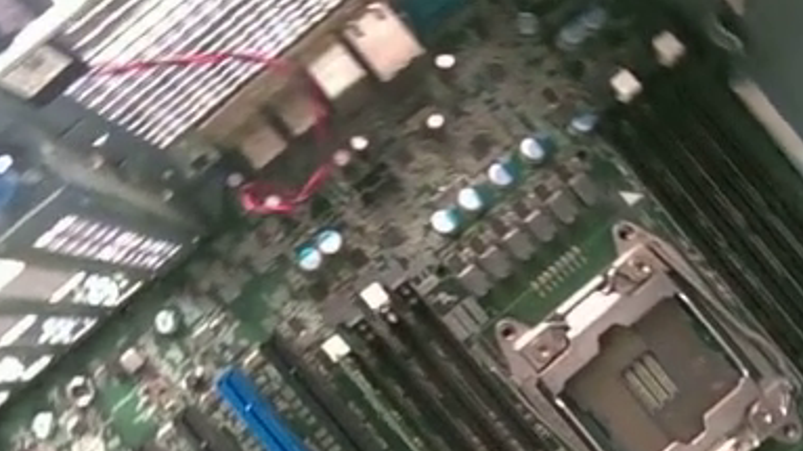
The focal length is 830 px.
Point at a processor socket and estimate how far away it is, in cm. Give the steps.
Pixel: (648, 374)
Opposite edges: (569, 448), (733, 308)
Size in the image = √((733 - 569)² + (448 - 308)²) = 216 px
Actual size ≈ 7.8 cm
Distance = focal length × actual size / size in the image = 830 × 7.8 / 216 = 30.0 cm
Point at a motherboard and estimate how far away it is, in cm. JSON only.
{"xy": [533, 342], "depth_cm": 29.4}
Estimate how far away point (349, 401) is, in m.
0.30
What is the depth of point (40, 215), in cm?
19.4
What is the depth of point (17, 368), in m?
0.28
